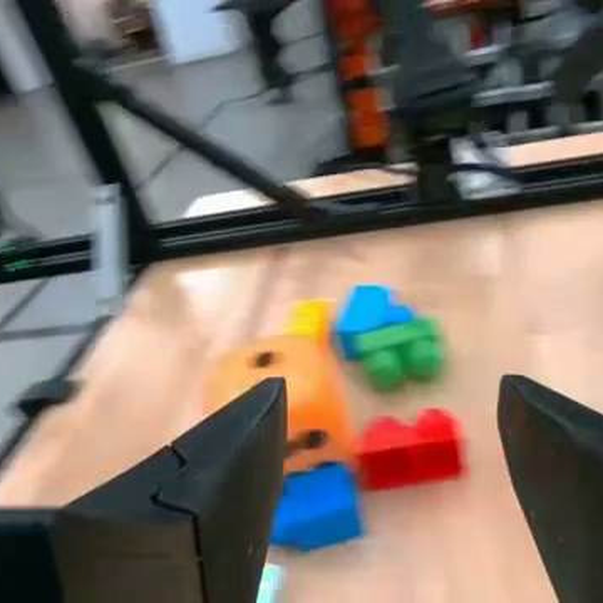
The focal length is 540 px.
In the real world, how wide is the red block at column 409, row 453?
3.8 centimetres

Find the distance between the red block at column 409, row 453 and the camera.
32.6 centimetres

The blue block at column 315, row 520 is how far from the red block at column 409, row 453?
6.8 centimetres

